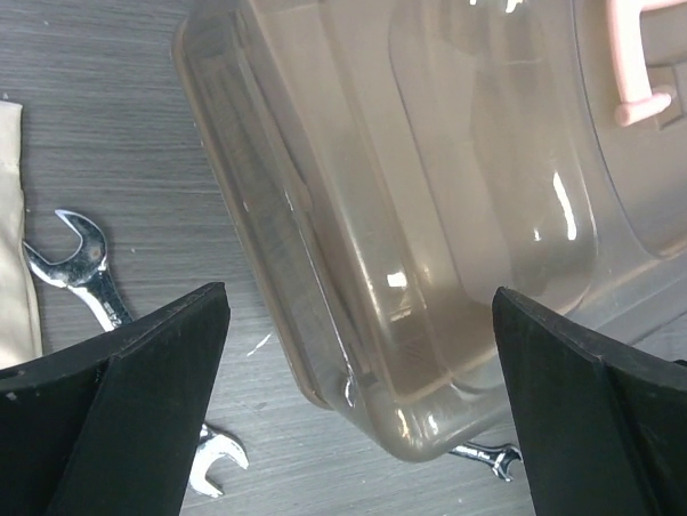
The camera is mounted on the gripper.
the wrench at column 85, row 275 approach depth from fingertips - 86 mm.
the wrench at column 85, row 275 sideways correction - 182 mm left.
